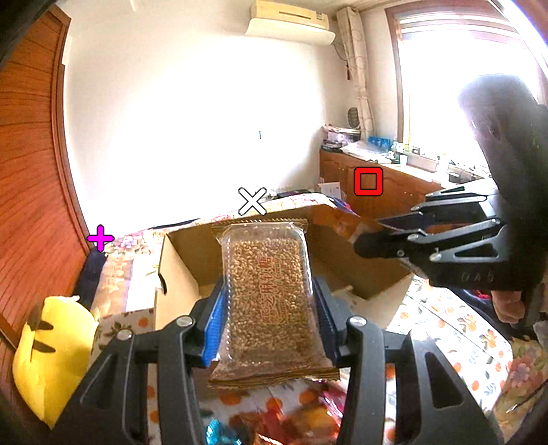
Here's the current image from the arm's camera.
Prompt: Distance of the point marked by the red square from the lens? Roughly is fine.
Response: 1.6 m from the camera.

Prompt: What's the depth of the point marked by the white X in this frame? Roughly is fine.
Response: I'd estimate 2.1 m.

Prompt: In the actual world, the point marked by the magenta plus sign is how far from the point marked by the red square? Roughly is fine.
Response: 2.6 m or so.

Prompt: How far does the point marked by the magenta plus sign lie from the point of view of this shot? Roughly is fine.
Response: The camera is 1.6 m from the point marked by the magenta plus sign.

